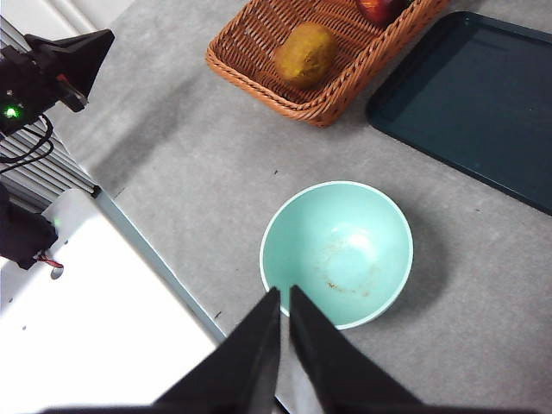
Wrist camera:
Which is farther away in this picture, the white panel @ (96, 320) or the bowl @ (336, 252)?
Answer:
white panel
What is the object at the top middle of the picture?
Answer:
It is a brown woven basket with a yellowish-brown item and a dark red item in it.
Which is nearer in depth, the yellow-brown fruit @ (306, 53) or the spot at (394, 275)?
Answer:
spot at (394, 275)
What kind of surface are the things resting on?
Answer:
They are resting on a gray, speckled surface.
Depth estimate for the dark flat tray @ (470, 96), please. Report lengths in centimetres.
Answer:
37
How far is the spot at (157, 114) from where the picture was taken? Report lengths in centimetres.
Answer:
53
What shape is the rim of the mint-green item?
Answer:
Round
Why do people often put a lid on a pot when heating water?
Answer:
A lid keeps heat in, so the water boils sooner.
